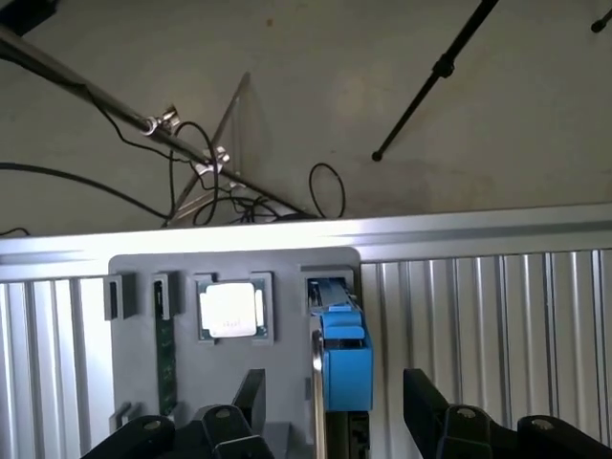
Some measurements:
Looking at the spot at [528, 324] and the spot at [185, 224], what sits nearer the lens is the spot at [528, 324].
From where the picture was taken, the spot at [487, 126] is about 1125 millimeters away.
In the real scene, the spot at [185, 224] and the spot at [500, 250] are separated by 866 millimeters, point to point.
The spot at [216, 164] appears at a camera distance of 759 millimeters.
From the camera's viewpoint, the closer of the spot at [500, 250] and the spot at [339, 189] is the spot at [500, 250].
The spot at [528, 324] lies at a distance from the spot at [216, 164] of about 616 millimeters.
